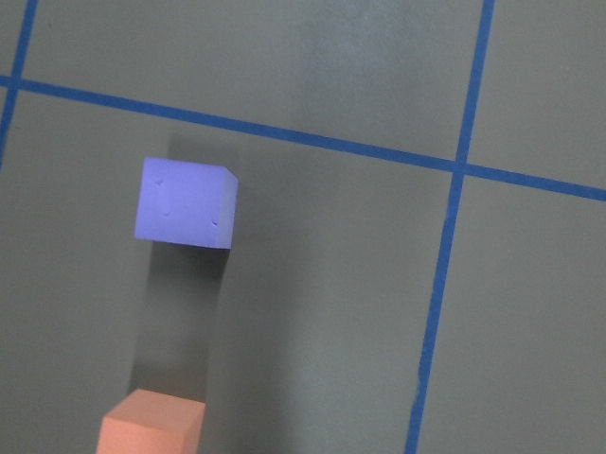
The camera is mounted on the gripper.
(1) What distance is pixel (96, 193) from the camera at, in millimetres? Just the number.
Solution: 387
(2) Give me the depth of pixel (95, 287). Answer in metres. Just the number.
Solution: 0.383
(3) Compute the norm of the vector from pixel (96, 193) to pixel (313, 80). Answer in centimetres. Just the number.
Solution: 21.8
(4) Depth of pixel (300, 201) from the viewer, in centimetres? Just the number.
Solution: 38.5
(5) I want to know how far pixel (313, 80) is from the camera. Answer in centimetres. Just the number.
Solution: 39.0
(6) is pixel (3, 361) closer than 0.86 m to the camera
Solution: yep
